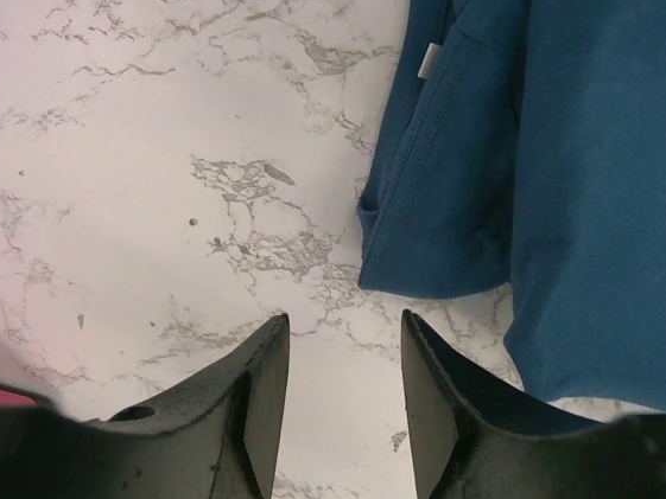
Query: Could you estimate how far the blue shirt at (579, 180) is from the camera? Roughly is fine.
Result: 14 cm
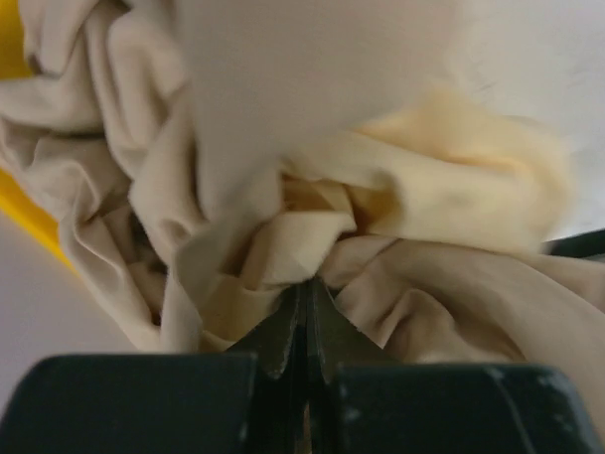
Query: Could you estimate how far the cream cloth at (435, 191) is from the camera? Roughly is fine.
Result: 13 cm
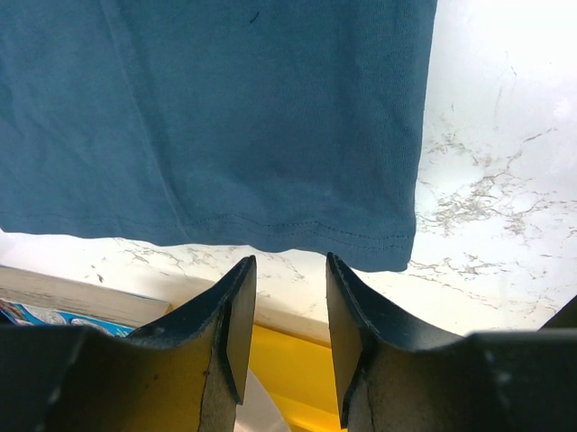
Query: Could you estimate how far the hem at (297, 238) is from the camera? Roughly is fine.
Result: 20 cm
